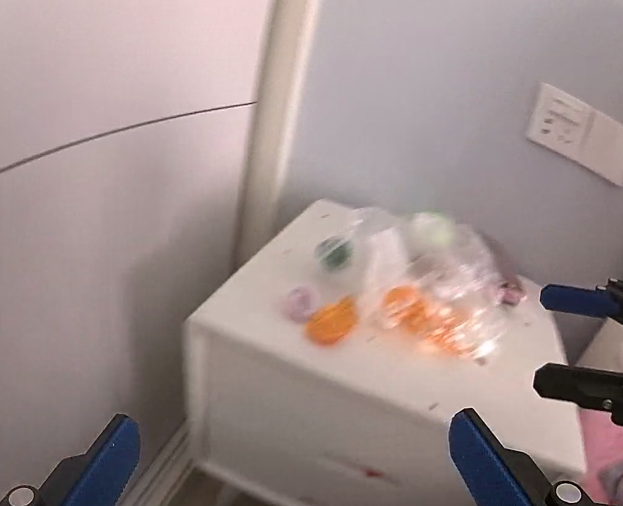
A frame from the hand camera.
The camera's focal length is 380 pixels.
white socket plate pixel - (581, 133)
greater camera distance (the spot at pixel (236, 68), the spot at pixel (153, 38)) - The spot at pixel (236, 68).
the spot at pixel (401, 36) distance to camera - 45.9 cm.
